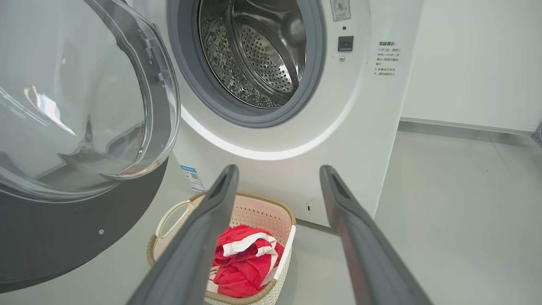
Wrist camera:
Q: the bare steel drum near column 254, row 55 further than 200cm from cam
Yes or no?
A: no
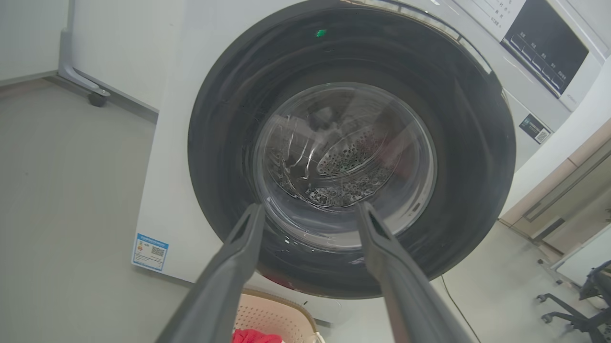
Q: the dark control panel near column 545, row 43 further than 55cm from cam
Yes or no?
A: no
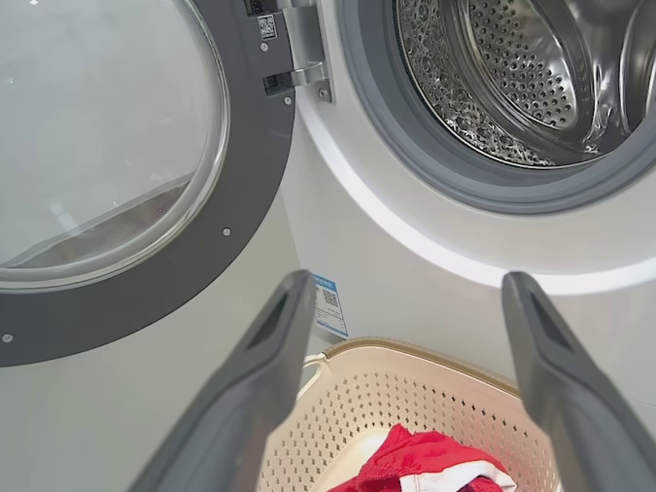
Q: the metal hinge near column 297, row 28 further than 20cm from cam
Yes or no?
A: yes
